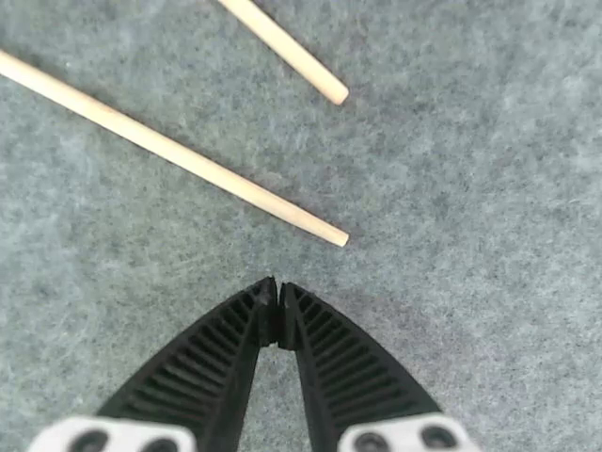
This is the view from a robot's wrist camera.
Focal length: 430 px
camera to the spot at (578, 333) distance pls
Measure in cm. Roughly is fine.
Roughly 15 cm from the viewpoint.
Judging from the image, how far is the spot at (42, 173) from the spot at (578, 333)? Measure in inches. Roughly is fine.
It's about 7 in.
